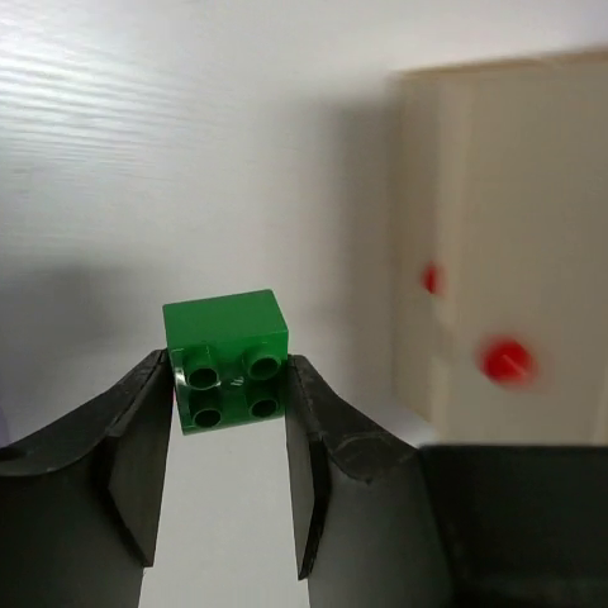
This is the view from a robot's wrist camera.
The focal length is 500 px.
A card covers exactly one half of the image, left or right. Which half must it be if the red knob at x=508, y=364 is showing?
Left.
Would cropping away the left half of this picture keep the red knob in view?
Yes.
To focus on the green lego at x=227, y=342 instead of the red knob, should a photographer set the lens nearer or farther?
Nearer.
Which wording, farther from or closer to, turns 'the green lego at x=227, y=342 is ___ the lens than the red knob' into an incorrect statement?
Farther from.
